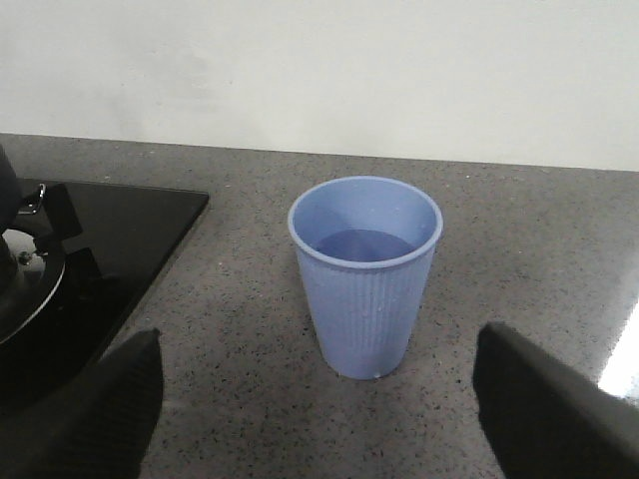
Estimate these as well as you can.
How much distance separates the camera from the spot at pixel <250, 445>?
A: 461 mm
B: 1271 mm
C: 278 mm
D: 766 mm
C: 278 mm
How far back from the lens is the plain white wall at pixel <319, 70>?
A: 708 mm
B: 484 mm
B: 484 mm
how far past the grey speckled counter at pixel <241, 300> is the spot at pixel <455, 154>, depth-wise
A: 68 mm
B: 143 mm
B: 143 mm
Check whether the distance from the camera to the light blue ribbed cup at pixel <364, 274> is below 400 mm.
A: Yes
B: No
A: Yes
